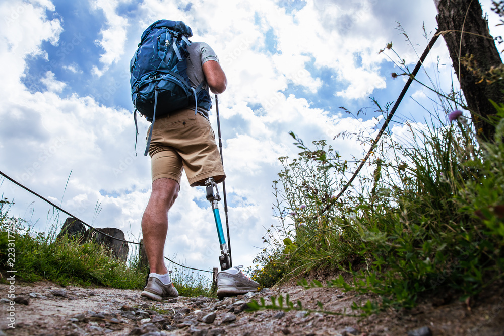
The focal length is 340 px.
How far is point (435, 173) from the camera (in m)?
1.287
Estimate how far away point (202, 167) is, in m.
1.952
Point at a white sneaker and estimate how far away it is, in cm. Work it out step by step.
Position in the image: (234, 282)
Edge pixels: (217, 281), (258, 284)
Span in pixels = sqrt((258 - 217)**2 + (284 - 281)**2) = 41 px
Physical span ~ 22.0 cm
Depth = focal length * physical span / span in pixels = 340 * 22.0 / 41 = 182.4 cm
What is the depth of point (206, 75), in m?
2.034
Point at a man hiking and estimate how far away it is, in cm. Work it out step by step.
Position in the image: (199, 166)
Edge pixels: (173, 297), (179, 21)
Span in pixels = sqrt((179 - 173)**2 + (297 - 21)**2) = 276 px
Physical span ~ 161.8 cm
Depth = focal length * physical span / span in pixels = 340 * 161.8 / 276 = 199.3 cm
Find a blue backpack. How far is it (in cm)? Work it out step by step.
Position in the image: (164, 73)
Edge pixels: (145, 154), (166, 19)
Span in pixels = sqrt((166 - 145)**2 + (154 - 19)**2) = 137 px
Physical span ~ 79.0 cm
Depth = focal length * physical span / span in pixels = 340 * 79.0 / 137 = 196.1 cm
